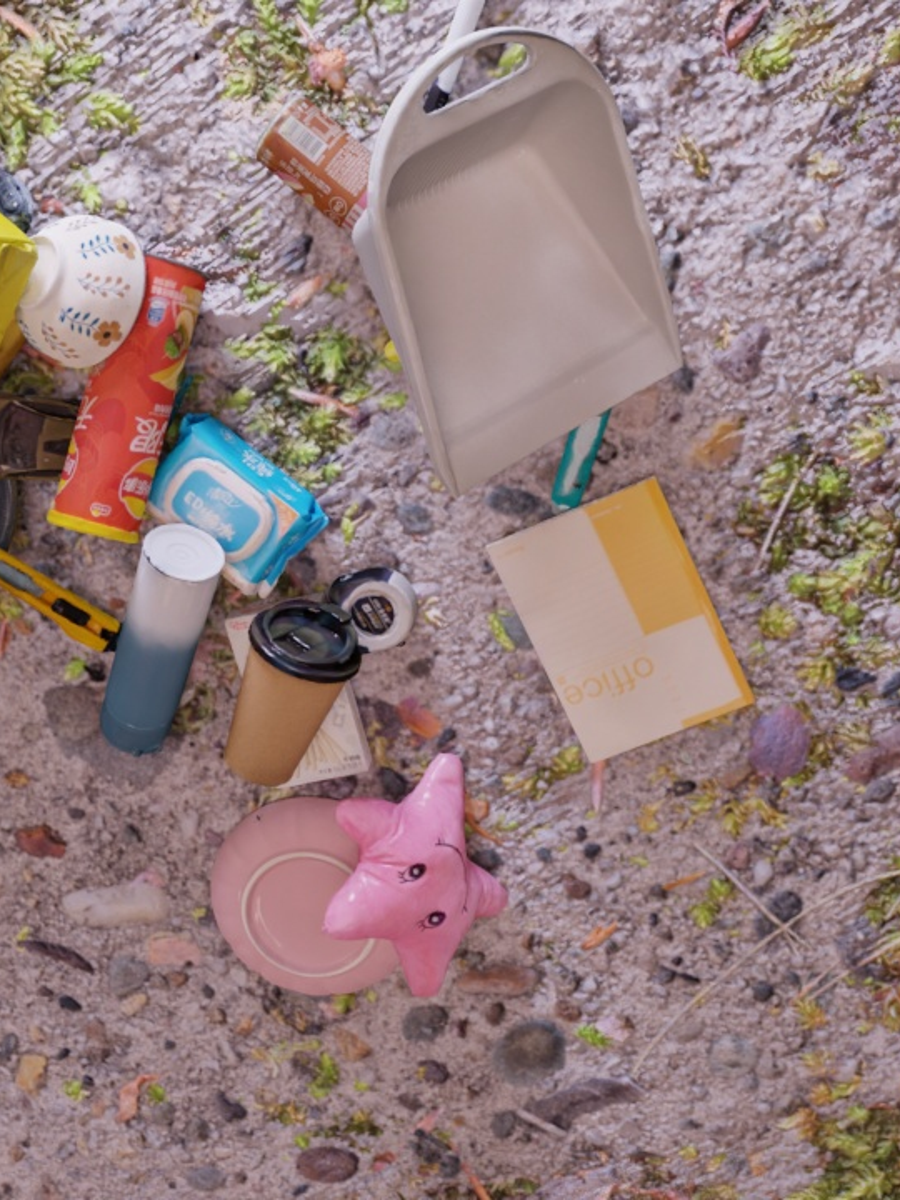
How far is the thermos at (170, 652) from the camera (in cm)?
123.2
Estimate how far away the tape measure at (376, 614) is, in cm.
124.0
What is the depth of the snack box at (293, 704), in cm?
127.7
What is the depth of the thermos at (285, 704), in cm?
122.0
